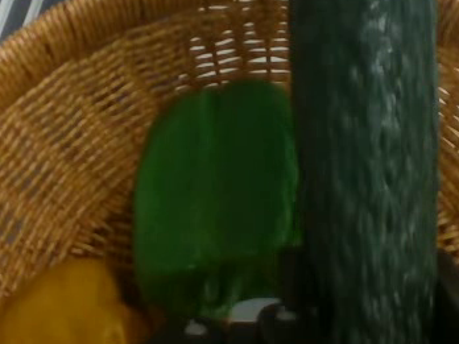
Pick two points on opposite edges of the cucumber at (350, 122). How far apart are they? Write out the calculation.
True size ≈ 2.8 cm
Endpoints: (294, 123), (437, 121)
Size in pixels = √((437 - 294)² + (123 - 121)²) = 143 px
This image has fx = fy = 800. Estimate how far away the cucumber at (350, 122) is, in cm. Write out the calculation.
Distance = focal length × true size / size in pixels = 800 × 2.8 / 143 = 15.7 cm
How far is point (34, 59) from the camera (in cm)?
29.9
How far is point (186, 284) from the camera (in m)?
0.258
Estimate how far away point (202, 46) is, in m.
0.324
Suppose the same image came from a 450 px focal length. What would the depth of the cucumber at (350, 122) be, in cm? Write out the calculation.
Distance = focal length × true size / size in pixels = 450 × 2.8 / 143 = 8.8 cm
